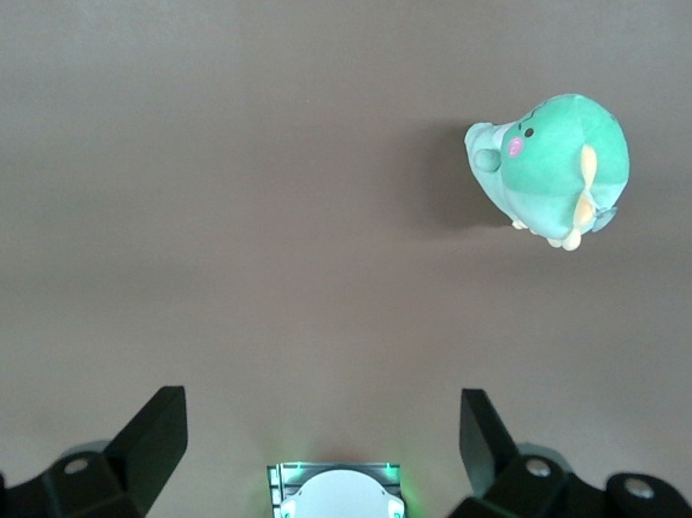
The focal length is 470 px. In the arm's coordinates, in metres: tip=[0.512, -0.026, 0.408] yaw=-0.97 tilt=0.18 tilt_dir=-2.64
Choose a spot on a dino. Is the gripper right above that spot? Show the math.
Dino: at (555, 165)
Where the gripper would land: (351, 180)
Offset right in the image ≈ 0.169 m
Offset up in the image ≈ 0.044 m
Image right, in the arm's axes = (cos(yaw), sin(yaw)) = (cos(-0.97), sin(-0.97)) = (0.565, -0.825)
Image up, in the arm's axes = (-sin(yaw), cos(yaw)) = (0.825, 0.565)
Move = offset right · image right + offset up · image up = 0.169 · (0.565, -0.825) + 0.044 · (0.825, 0.565) = (0.132, -0.115) m
Goal = tip + move = (0.512, -0.026) + (0.132, -0.115) = (0.644, -0.141) m
Distance to move = √(0.132² + (-0.115)²) = 0.175 m
Lined up (within 0.02 m)? 0.175 ≥ 0.02, so no
